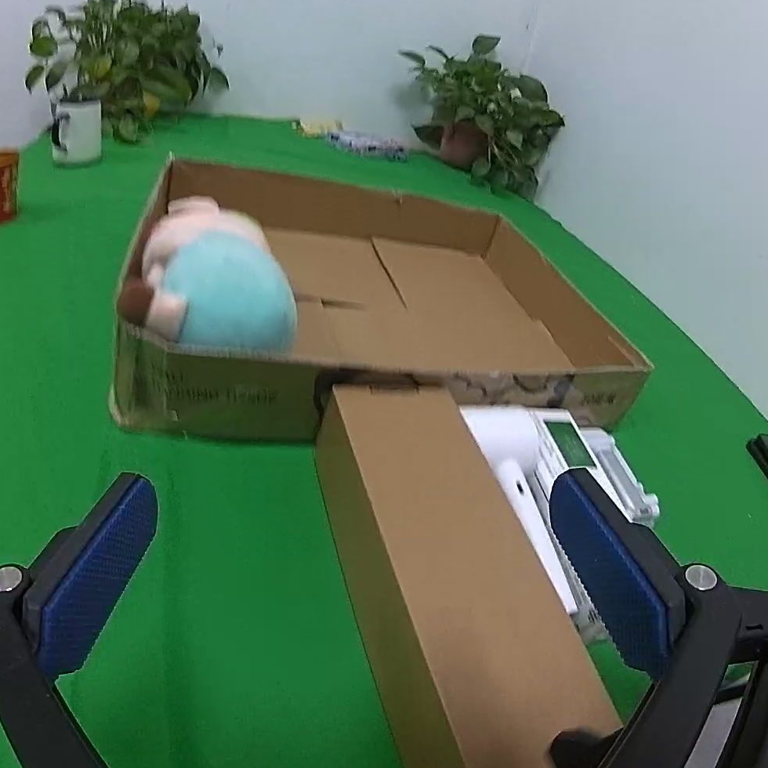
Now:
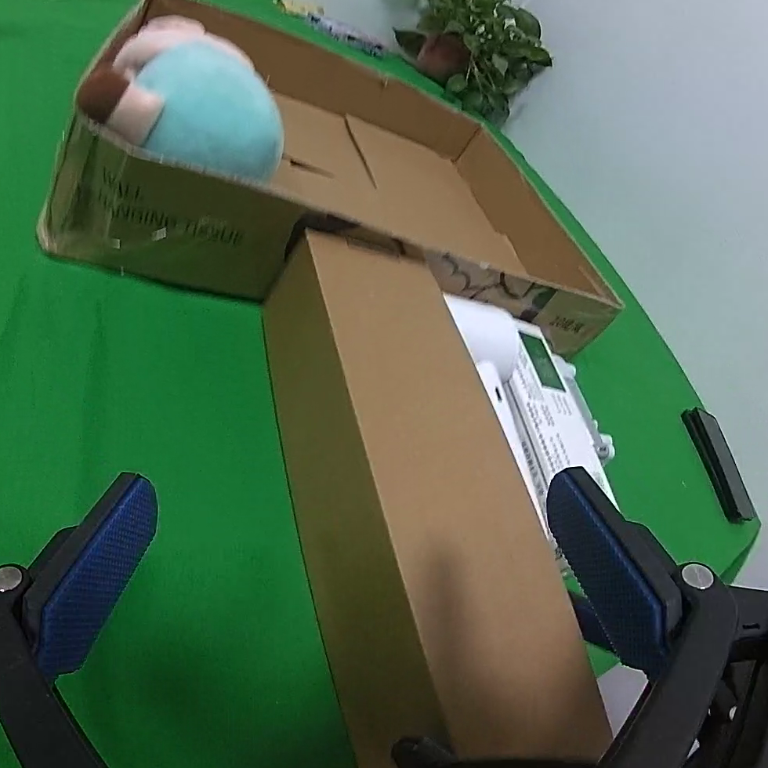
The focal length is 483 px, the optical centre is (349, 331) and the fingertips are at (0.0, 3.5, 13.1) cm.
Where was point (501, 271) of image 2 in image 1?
[513, 374]
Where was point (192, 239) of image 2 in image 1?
[235, 403]
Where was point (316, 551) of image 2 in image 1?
[375, 647]
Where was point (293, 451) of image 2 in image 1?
[349, 566]
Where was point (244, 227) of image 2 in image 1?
[275, 389]
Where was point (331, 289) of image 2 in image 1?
[356, 437]
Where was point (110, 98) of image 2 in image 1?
[142, 306]
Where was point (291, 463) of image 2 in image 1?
[349, 577]
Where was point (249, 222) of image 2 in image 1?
[279, 384]
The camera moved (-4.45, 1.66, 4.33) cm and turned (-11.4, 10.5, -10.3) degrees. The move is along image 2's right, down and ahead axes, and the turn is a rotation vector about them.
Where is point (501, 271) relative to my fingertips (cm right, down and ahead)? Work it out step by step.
Match in image 1: (513, 374)
Lens distortion: small
Without the rotation = (513, 374) rotated by (11.4, -10.5, 10.3) degrees = (418, 298)
Parallax in x = 418 - 501 = -83 px
Pixels from centre = 418 - 349 = 69 px
Depth = (focal length × move right - pixels from centre × move ahead) / parallax = (483 × (-4.45) - 69 × 4.33) / (-83) = (-2149.35 - 298.77) / (-83) = -2448.12 / (-83) = 29.5 cm
Right of the camera ≈ 9.6 cm
Down from the camera ≈ -3.8 cm
Offset = (right, down, depth) - fingertips = (9.6, -3.8, 29.5) - (0.0, 3.5, 13.1) = (9.6, -7.3, 16.4) cm
Would the fingertips close on that exact spot? no
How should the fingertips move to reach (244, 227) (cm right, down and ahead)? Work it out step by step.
Match in image 1: (275, 389)
Lens distortion: small
Without the rotation = (275, 389) rotated by (11.4, -10.5, 10.3) degrees = (180, 270)
Parallax in x = 180 - 244 = -64 px
Pixels from centre = 180 - 349 = -169 px
Depth = (focal length × move right - pixels from centre × move ahead) / parallax = (483 × (-4.45) - (-169) × 4.33) / (-64) = (-2149.35 - (-731.77)) / (-64) = -1417.58 / (-64) = 22.1 cm
Right of the camera ≈ -5.0 cm
Down from the camera ≈ -4.9 cm
Offset = (right, down, depth) - fingertips = (-5.0, -4.9, 22.1) - (0.0, 3.5, 13.1) = (-5.0, -8.4, 9.0) cm
Would the fingertips close on that exact spot? no
